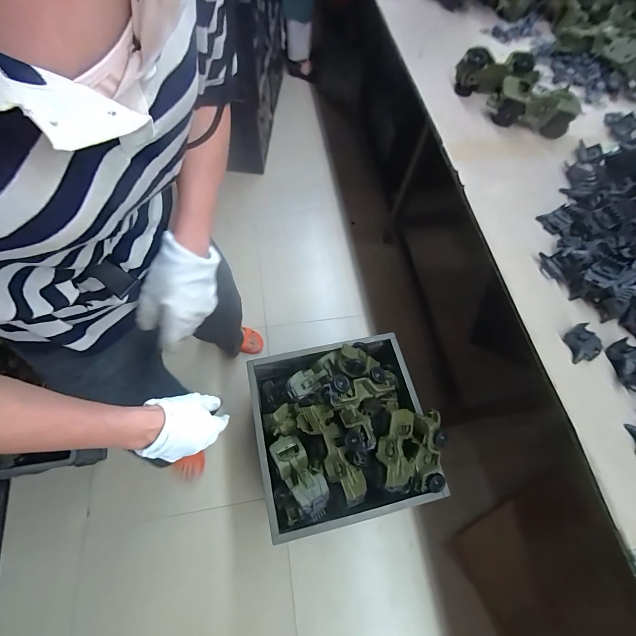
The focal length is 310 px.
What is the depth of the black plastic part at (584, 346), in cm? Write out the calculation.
Endpoints: (575, 325), (591, 361)
Actual size ≈ 6.4 cm
Apparent size = √((591 − 575)² + (361 − 325)²) = 39 px
Distance = focal length × actual size ÷ apparent size = 310 × 6.4 ÷ 39 = 50.9 cm
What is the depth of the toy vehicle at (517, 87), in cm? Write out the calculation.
Endpoints: (465, 52), (566, 131)
Actual size ≈ 30.2 cm
Apparent size = √((566 − 465)² + (131 − 52)²) = 128 px
Distance = focal length × actual size ÷ apparent size = 310 × 30.2 ÷ 128 = 73.1 cm
